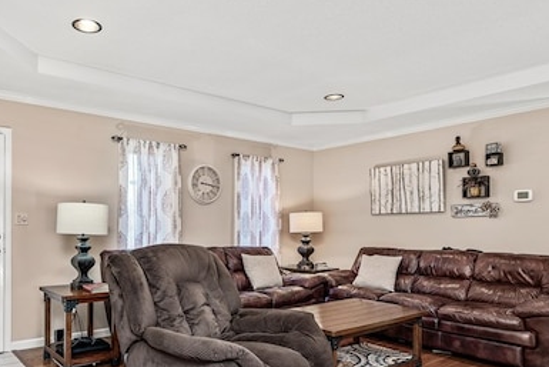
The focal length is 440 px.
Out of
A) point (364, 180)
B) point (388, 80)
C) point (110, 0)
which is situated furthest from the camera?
point (364, 180)

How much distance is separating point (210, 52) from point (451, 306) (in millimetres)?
3030

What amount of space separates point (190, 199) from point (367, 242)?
8.05 feet

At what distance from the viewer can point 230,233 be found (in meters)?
5.50

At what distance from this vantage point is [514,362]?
3.68m

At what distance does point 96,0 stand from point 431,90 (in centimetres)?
333

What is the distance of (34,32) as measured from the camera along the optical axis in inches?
114

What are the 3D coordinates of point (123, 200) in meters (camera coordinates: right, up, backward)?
(-1.58, -0.18, -4.43)

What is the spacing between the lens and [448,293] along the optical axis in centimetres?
460

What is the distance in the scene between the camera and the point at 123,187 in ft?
14.6

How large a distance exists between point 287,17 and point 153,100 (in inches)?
68.9

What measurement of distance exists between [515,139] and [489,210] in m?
0.75

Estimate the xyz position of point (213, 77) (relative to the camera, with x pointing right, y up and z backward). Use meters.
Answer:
(-0.57, 0.93, -3.98)

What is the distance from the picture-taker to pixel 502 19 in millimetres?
3130

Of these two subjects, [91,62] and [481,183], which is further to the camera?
[481,183]

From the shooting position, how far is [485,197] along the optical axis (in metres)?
5.02

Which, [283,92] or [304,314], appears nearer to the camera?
[304,314]

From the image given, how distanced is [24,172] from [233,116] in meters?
2.22

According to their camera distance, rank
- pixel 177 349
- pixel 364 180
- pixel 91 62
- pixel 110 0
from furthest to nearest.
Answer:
pixel 364 180
pixel 91 62
pixel 110 0
pixel 177 349

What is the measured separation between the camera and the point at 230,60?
142 inches

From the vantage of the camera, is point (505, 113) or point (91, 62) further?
point (505, 113)

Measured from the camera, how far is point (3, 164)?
3.66 meters

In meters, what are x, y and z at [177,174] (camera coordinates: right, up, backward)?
(-1.11, 0.09, -4.91)
